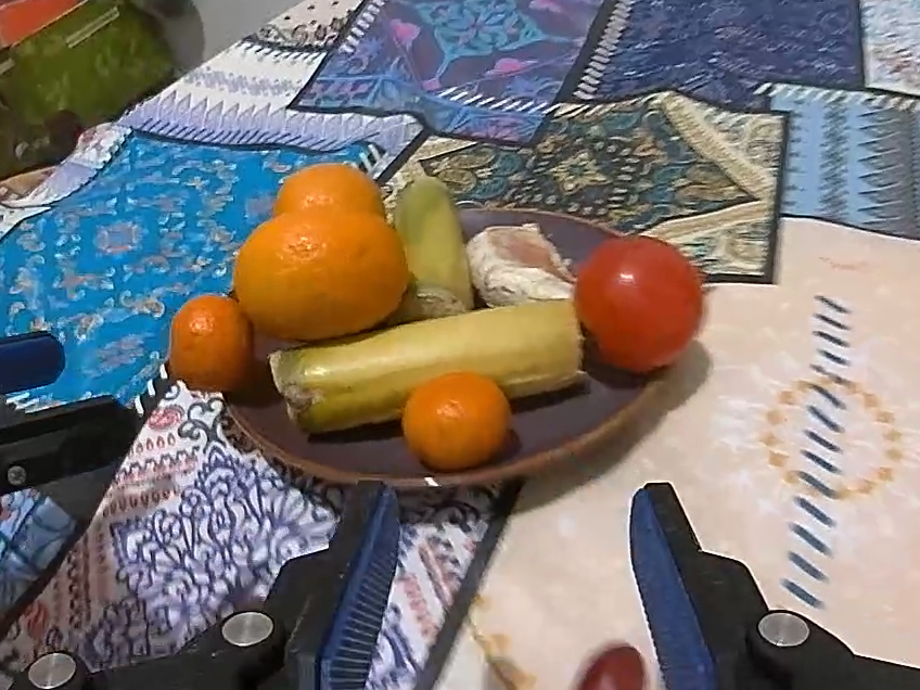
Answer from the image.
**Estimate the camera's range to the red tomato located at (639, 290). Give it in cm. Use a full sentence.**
The estimated depth of the red tomato located at (639, 290) from the camera is 22.1 centimetres.

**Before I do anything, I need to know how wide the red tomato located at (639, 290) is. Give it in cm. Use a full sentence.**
The width across the red tomato located at (639, 290) works out to 4.4 centimetres.

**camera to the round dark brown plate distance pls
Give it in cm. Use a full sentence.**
As far as I can tell, the round dark brown plate is 23.4 centimetres from the camera.

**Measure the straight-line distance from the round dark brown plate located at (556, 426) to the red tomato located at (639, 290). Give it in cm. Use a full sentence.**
Taking depth into account, the round dark brown plate located at (556, 426) and the red tomato located at (639, 290) are 5.6 centimetres apart.

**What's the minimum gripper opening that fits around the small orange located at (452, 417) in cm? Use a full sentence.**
For the small orange located at (452, 417), the width is 3.4 centimetres.

